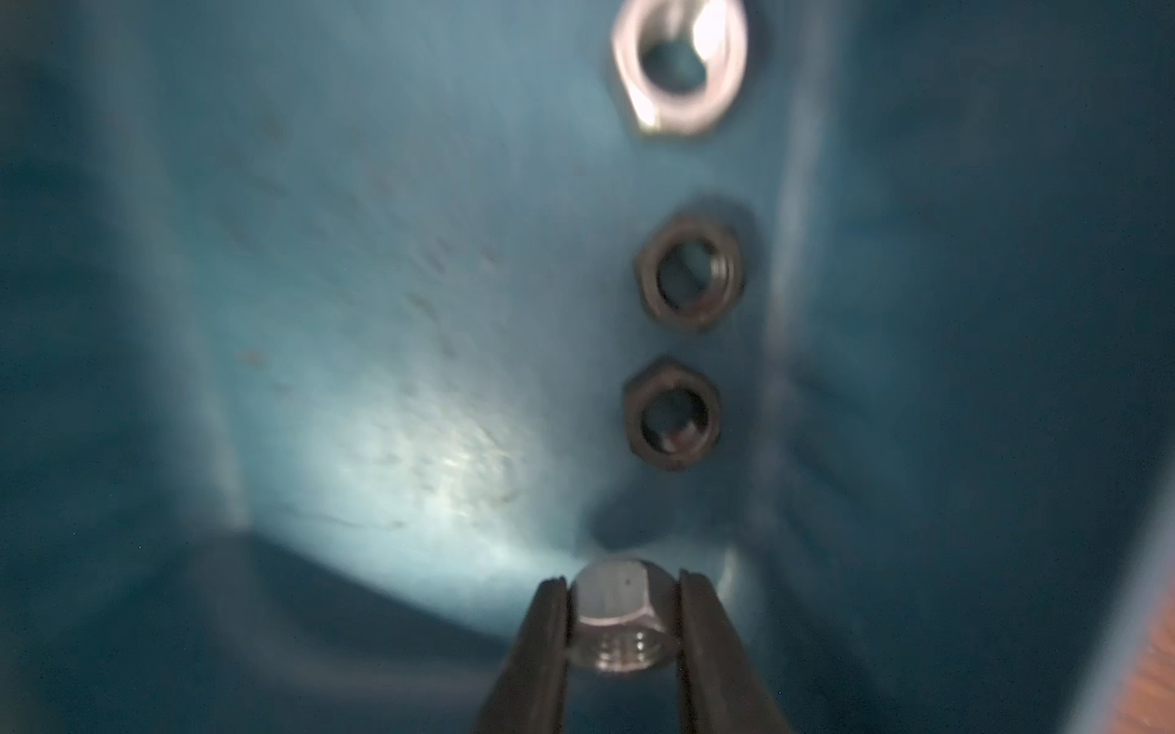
Q: Could you tell me whether the black nut at (671, 399) would fit into a gap 4.9 centimetres wide? (yes/no)
A: yes
Q: distance from camera to the shiny silver nut at (655, 24)?
A: 8.0 centimetres from the camera.
Q: In three-dimensional space, how far apart are the shiny silver nut at (655, 24) and the black nut at (671, 399)?
A: Approximately 7.3 centimetres.
Q: What depth does the camera see the black nut at (671, 399) at?
A: 10.1 centimetres.
